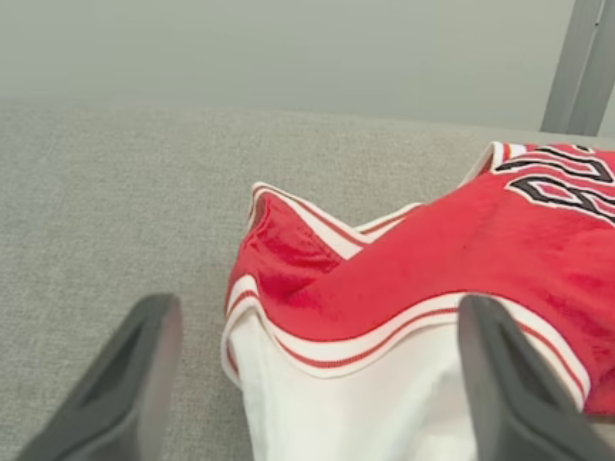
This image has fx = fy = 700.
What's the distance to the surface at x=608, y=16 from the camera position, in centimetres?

79.4 centimetres.

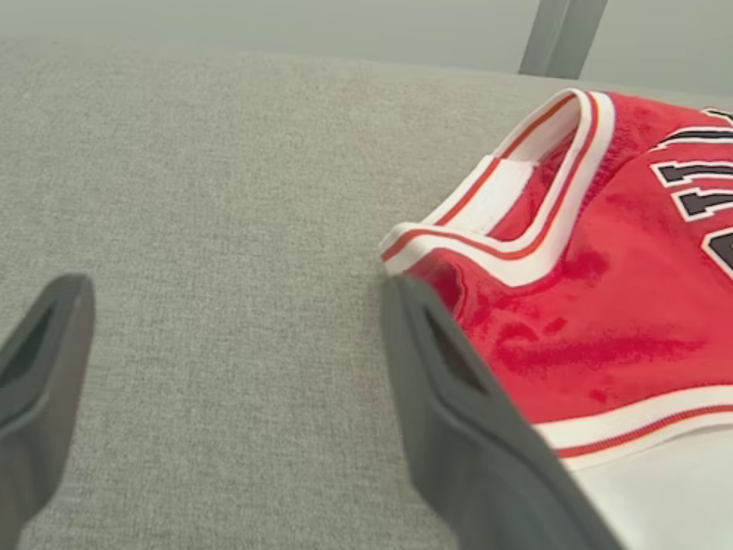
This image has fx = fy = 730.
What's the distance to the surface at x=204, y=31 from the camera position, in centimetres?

80.3 centimetres.

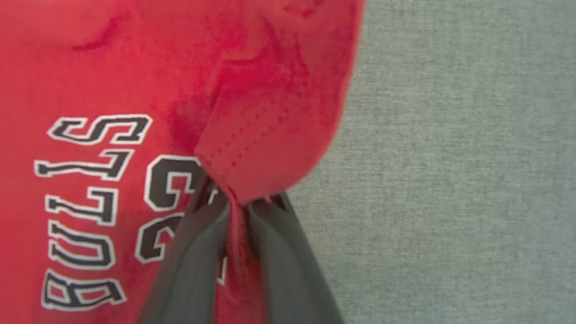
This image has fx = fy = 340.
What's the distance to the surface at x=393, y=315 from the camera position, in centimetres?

15.4 centimetres.

